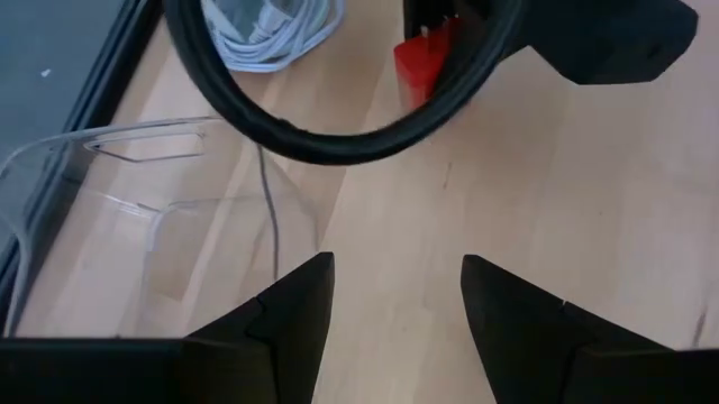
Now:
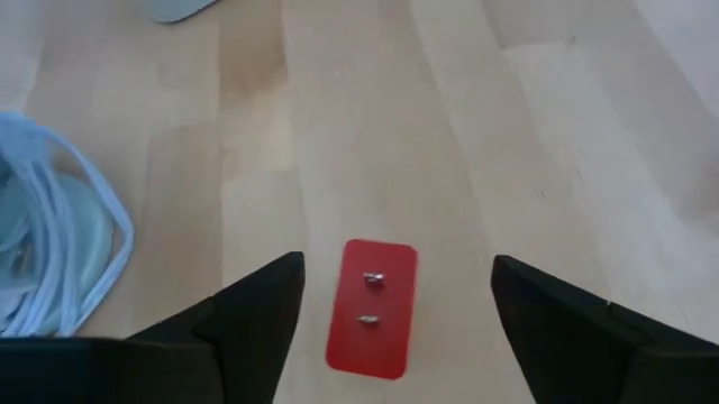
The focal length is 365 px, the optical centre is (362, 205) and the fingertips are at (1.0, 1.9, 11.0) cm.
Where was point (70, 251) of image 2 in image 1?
[310, 10]
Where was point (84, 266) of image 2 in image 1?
[312, 22]
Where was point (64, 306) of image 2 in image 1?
[296, 41]
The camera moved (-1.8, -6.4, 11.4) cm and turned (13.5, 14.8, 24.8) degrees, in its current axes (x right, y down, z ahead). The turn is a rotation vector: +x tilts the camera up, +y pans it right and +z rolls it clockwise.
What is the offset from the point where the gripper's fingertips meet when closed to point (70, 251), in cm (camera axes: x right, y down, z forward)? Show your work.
In image 1: (310, 10)
Lens distortion: small
Corrected for the turn = (310, 10) rotated by (-13.5, -14.8, -24.8) degrees = (157, 154)
Shift in y = 154 - 251 = -97 px
Pixels from centre = 154 - 205 = -51 px
Depth = (focal length * move down - pixels from centre * move ahead) / shift = (365 * (-6.4) - (-51) * 11.4) / (-97) = (-2336 - (-581.4)) / (-97) = -1754.6 / (-97) = 18.1 cm
Right of the camera: about -14.7 cm
Down from the camera: about 2.3 cm
From the fingertips = (right, down, depth) - fingertips = (-14.7, 2.3, 18.1) - (1.0, 1.9, 11.0) = (-15.7, 0.4, 7.1) cm
Between the fingers? no
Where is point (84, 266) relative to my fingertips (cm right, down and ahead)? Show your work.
In image 1: (312, 22)
Lens distortion: small
Corrected for the turn = (312, 22) rotated by (-13.5, -14.8, -24.8) degrees = (163, 164)
Shift in y = 164 - 266 = -102 px
Pixels from centre = 164 - 205 = -41 px
Depth = (focal length * move down - pixels from centre * move ahead) / shift = (365 * (-6.4) - (-41) * 11.4) / (-102) = (-2336 - (-467.4)) / (-102) = -1868.6 / (-102) = 18.3 cm
Right of the camera: about -14.1 cm
Down from the camera: about 3.1 cm
From the fingertips = (right, down, depth) - fingertips = (-14.1, 3.1, 18.3) - (1.0, 1.9, 11.0) = (-15.1, 1.2, 7.3) cm
Between the fingers? no
